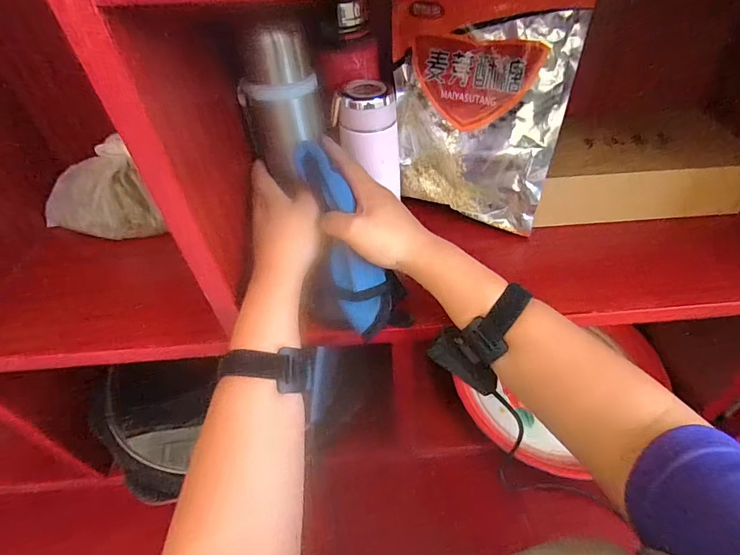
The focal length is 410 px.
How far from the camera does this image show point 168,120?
0.273 metres

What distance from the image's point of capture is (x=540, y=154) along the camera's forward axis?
16.45 inches

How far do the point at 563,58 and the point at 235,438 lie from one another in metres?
0.439

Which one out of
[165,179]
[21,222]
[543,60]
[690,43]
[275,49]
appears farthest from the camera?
[21,222]

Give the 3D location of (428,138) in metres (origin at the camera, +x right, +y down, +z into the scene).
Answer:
(0.073, -0.174, 0.496)

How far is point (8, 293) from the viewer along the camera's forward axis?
18.73 inches

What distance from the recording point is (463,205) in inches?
19.28

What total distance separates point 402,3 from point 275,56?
0.549 feet

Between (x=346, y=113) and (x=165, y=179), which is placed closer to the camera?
(x=165, y=179)

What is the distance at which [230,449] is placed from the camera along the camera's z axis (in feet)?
0.982

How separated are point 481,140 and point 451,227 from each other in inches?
4.81

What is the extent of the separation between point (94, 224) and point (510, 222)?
486mm

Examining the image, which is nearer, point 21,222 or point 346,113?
point 346,113

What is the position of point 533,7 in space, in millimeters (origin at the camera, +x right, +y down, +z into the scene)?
(159, -262, 372)

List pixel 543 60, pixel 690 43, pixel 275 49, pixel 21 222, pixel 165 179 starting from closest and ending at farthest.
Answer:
pixel 165 179 → pixel 275 49 → pixel 543 60 → pixel 690 43 → pixel 21 222

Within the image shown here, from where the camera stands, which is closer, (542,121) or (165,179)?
(165,179)

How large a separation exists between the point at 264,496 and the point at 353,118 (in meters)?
0.332

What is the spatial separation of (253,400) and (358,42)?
0.360 m

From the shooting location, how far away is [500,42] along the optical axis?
15.77 inches

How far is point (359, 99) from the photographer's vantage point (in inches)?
15.62

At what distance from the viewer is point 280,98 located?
1.256ft

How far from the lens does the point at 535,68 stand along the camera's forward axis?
15.51 inches

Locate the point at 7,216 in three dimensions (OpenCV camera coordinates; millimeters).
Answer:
(-417, -73, 502)
